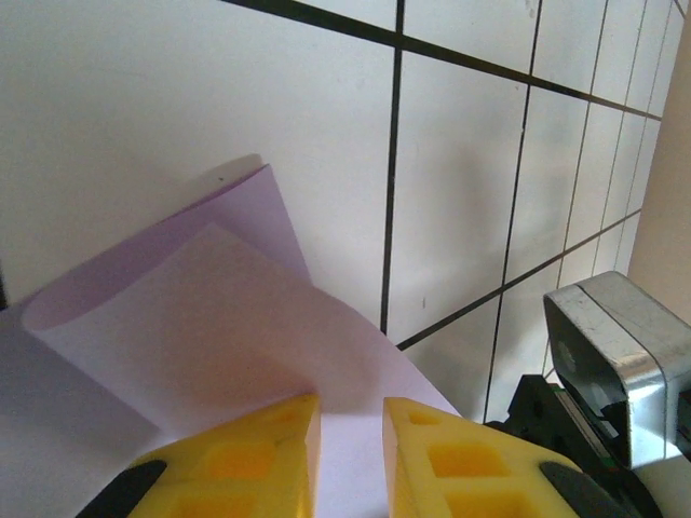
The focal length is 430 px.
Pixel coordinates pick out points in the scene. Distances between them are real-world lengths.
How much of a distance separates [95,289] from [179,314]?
16mm

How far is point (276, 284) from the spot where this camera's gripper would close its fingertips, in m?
0.033

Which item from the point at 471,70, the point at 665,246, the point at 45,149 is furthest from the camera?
the point at 665,246

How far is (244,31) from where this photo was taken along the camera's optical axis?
0.085m

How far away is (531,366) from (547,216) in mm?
108

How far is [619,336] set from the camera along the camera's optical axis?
0.364 ft

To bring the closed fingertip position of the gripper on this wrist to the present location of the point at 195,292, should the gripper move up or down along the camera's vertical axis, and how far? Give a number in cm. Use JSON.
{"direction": "up", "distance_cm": 2.8}

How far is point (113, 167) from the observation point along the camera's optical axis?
7.3 cm

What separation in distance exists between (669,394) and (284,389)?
9.3 cm

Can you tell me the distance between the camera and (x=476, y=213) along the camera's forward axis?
7.06 inches

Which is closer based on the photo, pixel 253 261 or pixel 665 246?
pixel 253 261

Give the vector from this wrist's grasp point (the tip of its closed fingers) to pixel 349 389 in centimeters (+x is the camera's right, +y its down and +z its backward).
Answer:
(0.0, -0.2, -1.4)

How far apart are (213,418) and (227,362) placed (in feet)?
0.044

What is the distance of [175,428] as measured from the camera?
0.089m

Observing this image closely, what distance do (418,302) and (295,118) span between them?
0.086 m

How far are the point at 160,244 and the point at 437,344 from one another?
12.8 cm

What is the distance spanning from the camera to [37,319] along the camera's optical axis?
0.069 m

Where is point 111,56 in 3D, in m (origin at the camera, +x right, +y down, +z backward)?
(-0.038, -0.034, -0.069)

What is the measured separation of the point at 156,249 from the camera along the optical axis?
8.1cm

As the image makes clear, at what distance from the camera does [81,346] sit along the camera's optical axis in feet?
0.244

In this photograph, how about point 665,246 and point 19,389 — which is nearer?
point 19,389

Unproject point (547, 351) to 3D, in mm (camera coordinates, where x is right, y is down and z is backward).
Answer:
(152, 67, -316)

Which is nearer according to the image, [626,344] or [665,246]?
[626,344]

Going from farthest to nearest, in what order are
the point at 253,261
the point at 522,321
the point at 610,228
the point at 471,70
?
the point at 610,228, the point at 522,321, the point at 471,70, the point at 253,261

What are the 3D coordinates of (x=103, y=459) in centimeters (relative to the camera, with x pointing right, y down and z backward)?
(-4.7, 3.9, -8.2)

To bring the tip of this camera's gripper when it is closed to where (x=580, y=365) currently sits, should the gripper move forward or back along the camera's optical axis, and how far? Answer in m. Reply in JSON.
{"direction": "forward", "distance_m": 0.034}

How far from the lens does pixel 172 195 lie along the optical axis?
0.082 m
